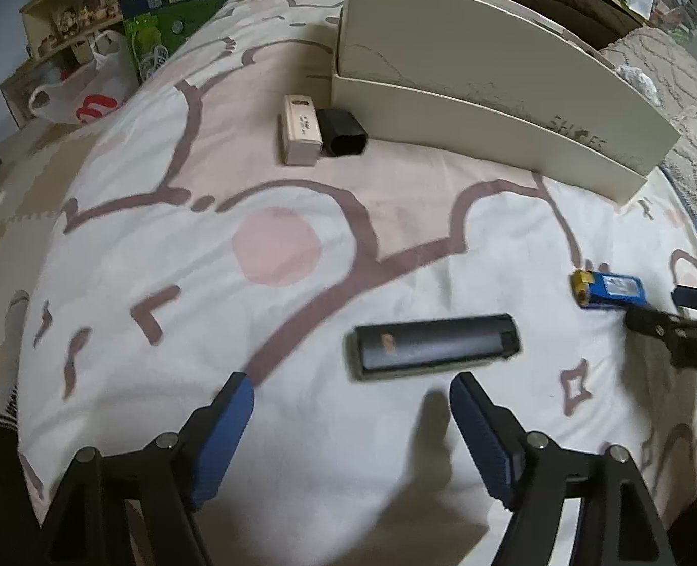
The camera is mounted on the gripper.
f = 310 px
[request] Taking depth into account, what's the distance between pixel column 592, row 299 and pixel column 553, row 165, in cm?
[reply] 12.0 cm.
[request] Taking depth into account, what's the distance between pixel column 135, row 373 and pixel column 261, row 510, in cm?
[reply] 7.7 cm.
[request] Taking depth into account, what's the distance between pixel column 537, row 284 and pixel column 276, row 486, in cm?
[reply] 16.5 cm.
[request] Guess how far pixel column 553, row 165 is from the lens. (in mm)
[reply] 200 mm.
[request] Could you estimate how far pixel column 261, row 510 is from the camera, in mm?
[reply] 91 mm.
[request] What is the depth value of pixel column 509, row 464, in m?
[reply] 0.063 m.
